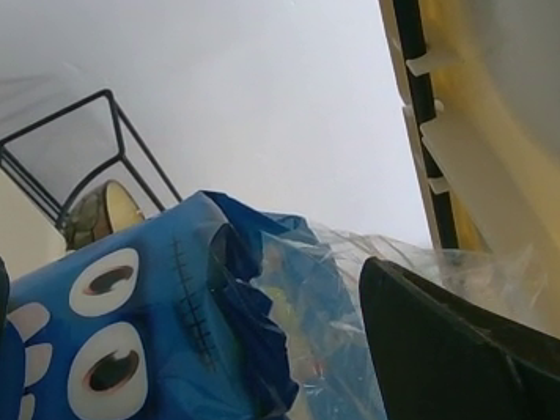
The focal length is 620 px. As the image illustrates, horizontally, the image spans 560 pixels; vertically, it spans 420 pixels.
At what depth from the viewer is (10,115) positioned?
20.11 inches

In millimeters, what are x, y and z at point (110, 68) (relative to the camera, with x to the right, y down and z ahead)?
(-142, -120, 506)

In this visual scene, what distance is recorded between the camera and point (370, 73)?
23.58 inches

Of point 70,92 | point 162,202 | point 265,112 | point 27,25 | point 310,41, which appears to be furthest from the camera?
point 162,202

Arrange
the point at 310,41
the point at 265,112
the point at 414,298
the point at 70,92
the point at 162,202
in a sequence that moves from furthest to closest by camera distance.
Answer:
the point at 162,202 → the point at 265,112 → the point at 310,41 → the point at 70,92 → the point at 414,298

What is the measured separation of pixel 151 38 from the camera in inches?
19.60

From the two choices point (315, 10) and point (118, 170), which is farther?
point (118, 170)

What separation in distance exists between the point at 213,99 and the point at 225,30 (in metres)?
0.072

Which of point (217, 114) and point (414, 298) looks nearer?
point (414, 298)

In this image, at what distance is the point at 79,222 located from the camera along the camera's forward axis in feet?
1.590

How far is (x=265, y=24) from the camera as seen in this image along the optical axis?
52.2 cm

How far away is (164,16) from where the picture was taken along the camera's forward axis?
19.17 inches

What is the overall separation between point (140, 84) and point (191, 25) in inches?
2.72

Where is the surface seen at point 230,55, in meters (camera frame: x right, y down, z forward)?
(-0.044, -0.134, 0.534)

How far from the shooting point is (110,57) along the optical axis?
49.8cm

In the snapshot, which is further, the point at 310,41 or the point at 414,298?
the point at 310,41

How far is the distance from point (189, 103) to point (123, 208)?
114 millimetres

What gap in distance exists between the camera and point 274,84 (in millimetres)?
573

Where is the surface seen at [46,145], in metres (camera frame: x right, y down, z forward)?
(-0.213, -0.059, 0.543)

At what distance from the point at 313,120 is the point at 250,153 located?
2.78 inches

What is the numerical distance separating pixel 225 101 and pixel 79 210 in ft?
0.553

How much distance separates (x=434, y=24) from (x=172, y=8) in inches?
11.42

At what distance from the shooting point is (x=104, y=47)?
0.490 meters
